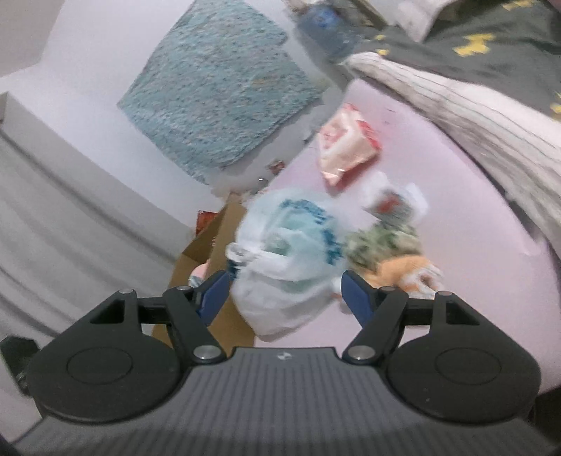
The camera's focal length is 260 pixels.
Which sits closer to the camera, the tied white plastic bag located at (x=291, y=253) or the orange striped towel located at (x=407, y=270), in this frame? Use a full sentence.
In this photo, of the tied white plastic bag located at (x=291, y=253) and the orange striped towel located at (x=407, y=270), the one closer to the camera is the orange striped towel.
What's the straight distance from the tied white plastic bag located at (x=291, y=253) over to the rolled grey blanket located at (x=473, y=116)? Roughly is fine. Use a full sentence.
In the real scene, the tied white plastic bag located at (x=291, y=253) and the rolled grey blanket located at (x=473, y=116) are separated by 329 millimetres, point to point.
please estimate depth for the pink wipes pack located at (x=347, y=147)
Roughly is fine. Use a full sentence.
The distance between the lens and the pink wipes pack located at (x=347, y=147) is 468 millimetres.
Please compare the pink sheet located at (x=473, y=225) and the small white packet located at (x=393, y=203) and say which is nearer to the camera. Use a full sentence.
Of the pink sheet located at (x=473, y=225) and the small white packet located at (x=393, y=203), nearest the camera position is the pink sheet.
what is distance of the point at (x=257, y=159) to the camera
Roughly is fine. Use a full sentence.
The z-distance from the camera to the point at (x=257, y=159) is 2013 millimetres.
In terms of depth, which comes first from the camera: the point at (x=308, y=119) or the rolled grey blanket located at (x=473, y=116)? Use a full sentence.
Checking the point at (x=308, y=119) against the rolled grey blanket located at (x=473, y=116), the one with less depth is the rolled grey blanket located at (x=473, y=116).
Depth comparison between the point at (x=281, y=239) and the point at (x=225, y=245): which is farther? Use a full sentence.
Between the point at (x=281, y=239) and the point at (x=225, y=245), the object deeper in the scene is the point at (x=225, y=245).
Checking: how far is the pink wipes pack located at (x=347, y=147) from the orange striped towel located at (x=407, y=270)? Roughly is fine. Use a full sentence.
The real-world distance between the pink wipes pack located at (x=347, y=147) and the orange striped towel located at (x=407, y=270) is approximately 286 millimetres.
